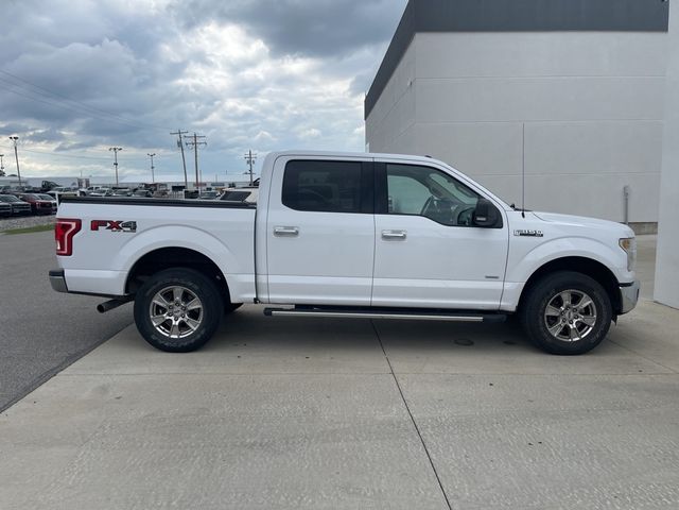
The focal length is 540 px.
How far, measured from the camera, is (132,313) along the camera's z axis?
7.65m

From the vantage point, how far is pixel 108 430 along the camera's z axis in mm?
3836

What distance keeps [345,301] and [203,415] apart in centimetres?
194

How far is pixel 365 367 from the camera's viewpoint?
523cm

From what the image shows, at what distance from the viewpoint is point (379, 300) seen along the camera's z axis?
216 inches

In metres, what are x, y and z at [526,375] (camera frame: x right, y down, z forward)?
(1.74, 1.12, 5.02)

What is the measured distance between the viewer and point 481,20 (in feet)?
58.8

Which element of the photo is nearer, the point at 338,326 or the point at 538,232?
the point at 538,232

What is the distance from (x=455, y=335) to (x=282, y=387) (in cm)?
256

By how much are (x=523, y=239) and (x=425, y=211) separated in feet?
3.31

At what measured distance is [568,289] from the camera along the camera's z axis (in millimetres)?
5434

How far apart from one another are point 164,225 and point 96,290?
1.01 m

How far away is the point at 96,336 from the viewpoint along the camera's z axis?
20.9 ft

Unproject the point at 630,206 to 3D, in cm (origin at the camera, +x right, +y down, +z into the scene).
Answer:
(1019, -169, 1888)

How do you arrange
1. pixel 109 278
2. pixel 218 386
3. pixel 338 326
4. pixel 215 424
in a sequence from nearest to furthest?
1. pixel 215 424
2. pixel 218 386
3. pixel 109 278
4. pixel 338 326

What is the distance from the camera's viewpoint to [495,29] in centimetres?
1797

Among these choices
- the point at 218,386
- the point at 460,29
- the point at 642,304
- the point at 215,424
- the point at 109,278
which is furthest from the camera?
the point at 460,29

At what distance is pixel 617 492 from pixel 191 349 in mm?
4046

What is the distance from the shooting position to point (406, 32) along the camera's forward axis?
19.6 m

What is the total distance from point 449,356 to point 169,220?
10.5 ft

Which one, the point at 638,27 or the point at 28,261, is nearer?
the point at 28,261

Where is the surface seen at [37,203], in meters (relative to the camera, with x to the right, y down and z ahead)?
(-20.97, -3.57, 37.47)
